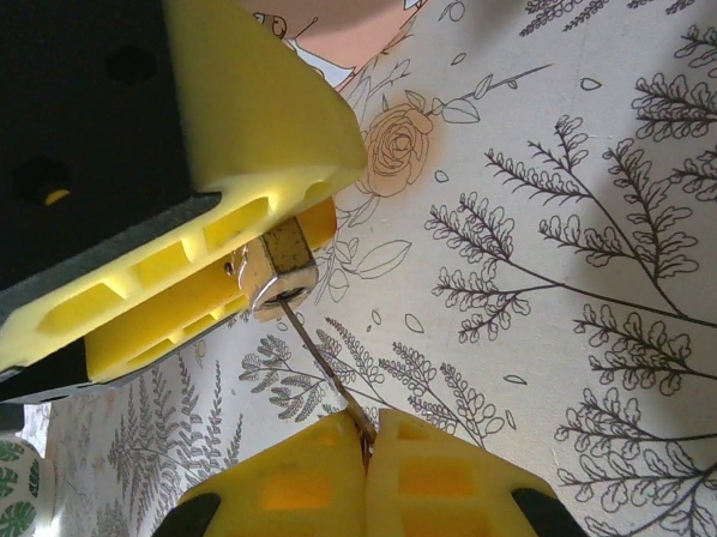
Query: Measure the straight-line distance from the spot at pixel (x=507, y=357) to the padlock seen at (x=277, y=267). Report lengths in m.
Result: 0.052 m
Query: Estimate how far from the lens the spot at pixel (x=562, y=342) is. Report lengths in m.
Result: 0.089 m
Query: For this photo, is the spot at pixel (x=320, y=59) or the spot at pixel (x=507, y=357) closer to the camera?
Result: the spot at pixel (x=507, y=357)
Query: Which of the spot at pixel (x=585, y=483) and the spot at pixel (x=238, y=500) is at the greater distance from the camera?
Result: the spot at pixel (x=585, y=483)
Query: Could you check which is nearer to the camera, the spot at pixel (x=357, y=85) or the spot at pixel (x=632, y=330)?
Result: the spot at pixel (x=632, y=330)
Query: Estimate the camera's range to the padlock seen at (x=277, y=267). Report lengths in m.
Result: 0.077 m
